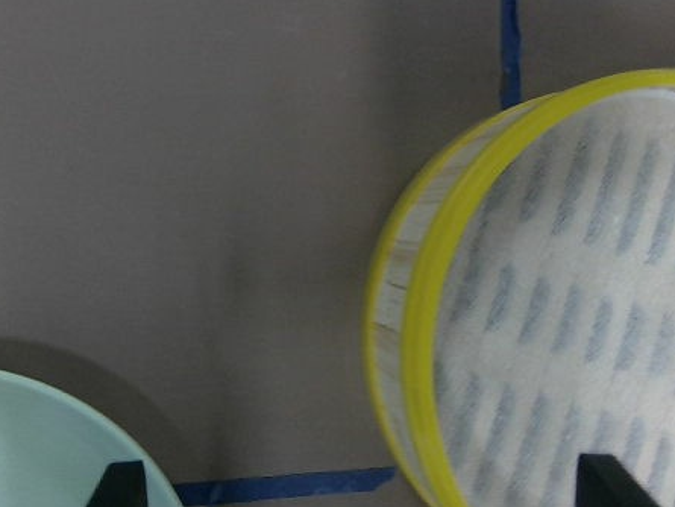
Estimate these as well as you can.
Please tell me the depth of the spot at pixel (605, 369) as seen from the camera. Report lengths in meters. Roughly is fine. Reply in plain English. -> The spot at pixel (605, 369) has a depth from the camera of 0.30 m.
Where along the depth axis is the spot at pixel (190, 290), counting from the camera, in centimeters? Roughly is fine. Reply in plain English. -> From the lens, the spot at pixel (190, 290) is about 30 cm away.
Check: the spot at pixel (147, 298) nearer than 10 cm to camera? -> no
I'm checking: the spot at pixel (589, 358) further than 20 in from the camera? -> no
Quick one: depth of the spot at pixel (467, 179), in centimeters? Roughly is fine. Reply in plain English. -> The estimated depth of the spot at pixel (467, 179) from the camera is 25 cm.
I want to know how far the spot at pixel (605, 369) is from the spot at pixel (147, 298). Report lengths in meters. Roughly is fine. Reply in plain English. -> The spot at pixel (605, 369) and the spot at pixel (147, 298) sit about 0.19 m from each other.
